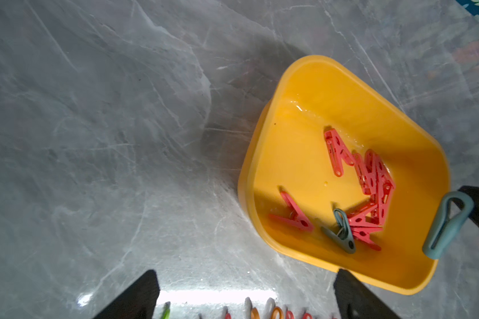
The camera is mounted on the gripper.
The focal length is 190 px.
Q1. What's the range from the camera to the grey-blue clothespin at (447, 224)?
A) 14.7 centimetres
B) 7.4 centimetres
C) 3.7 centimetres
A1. A

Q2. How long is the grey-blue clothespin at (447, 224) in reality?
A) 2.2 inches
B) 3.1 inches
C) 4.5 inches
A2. A

